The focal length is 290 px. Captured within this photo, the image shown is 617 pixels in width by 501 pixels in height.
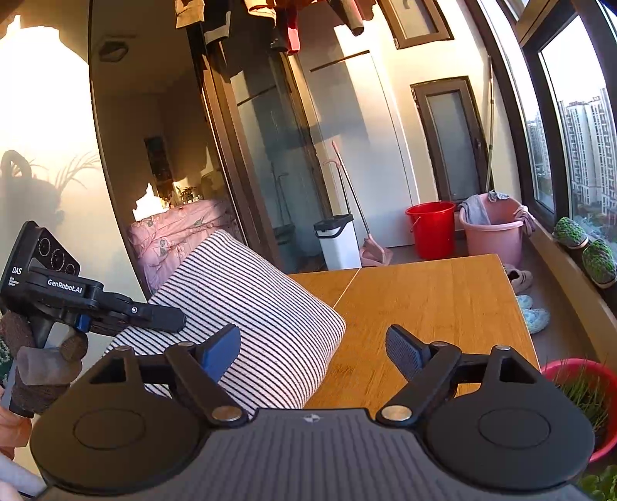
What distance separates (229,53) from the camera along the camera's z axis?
1296 millimetres

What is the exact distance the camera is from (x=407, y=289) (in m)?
0.423

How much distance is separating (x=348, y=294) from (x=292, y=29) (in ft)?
5.401

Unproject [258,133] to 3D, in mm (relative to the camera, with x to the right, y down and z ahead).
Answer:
(-435, -1035, 2119)

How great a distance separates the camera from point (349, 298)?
451 millimetres

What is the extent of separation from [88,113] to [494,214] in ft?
6.742

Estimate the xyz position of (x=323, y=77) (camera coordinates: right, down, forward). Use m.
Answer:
(0.085, -1.398, 1.847)

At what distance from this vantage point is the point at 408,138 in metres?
1.820

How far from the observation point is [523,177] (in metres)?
1.499

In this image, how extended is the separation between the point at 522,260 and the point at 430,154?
3.196 feet

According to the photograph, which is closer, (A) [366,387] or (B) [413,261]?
(A) [366,387]

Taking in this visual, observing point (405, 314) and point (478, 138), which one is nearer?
point (405, 314)

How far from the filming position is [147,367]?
75 millimetres

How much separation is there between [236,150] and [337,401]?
141.4 centimetres

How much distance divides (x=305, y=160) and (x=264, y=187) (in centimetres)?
36.9

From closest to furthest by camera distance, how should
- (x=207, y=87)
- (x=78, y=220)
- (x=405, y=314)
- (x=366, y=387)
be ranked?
(x=366, y=387) → (x=405, y=314) → (x=78, y=220) → (x=207, y=87)

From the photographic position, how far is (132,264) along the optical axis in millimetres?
797

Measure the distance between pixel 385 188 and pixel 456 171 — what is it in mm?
536

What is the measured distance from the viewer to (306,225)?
2.173 metres

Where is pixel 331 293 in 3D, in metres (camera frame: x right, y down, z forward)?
(0.033, 0.053, 0.487)

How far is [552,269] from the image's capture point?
1020mm

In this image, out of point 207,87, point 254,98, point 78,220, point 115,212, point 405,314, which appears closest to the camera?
point 405,314

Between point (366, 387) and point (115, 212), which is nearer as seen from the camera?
point (366, 387)
